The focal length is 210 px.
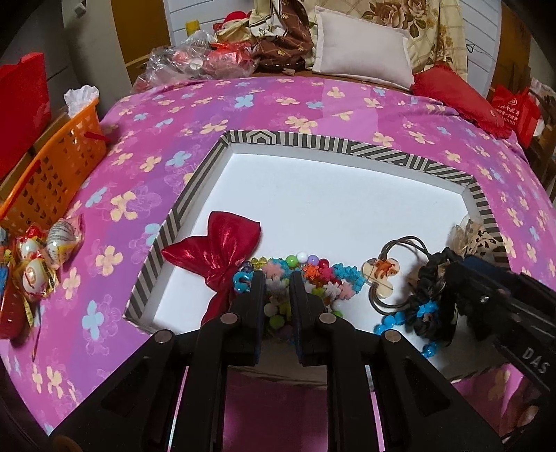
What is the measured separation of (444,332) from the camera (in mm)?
113

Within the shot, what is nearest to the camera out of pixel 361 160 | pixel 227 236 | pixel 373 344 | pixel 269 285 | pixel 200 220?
pixel 373 344

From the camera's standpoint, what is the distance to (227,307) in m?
0.14

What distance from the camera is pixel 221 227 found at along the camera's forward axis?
168 millimetres

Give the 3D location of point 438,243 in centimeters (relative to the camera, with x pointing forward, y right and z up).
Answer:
(17.4, 16.8, -1.6)

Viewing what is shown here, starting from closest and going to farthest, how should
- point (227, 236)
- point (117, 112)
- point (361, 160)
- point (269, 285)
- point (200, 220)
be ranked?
1. point (269, 285)
2. point (227, 236)
3. point (200, 220)
4. point (361, 160)
5. point (117, 112)

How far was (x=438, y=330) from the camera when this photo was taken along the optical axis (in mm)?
117

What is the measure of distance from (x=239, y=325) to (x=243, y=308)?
13 mm

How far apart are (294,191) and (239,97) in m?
0.28

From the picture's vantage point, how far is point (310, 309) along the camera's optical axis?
8.6cm

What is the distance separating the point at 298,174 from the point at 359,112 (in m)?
0.20

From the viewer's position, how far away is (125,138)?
1.113ft

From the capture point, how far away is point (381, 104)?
355mm

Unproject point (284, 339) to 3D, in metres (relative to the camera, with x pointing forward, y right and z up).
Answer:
(0.129, 0.006, -0.074)

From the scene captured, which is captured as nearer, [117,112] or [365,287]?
[365,287]

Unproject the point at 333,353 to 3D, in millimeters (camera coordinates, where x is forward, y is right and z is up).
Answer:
(61, 19, -42)

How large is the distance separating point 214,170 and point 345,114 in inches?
9.11

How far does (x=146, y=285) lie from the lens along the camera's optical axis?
13.8cm

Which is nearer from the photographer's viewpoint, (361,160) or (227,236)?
(227,236)

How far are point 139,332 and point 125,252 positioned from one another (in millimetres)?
90

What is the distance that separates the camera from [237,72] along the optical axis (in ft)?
1.76

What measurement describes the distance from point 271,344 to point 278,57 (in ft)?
2.59

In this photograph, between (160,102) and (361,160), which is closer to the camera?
(361,160)
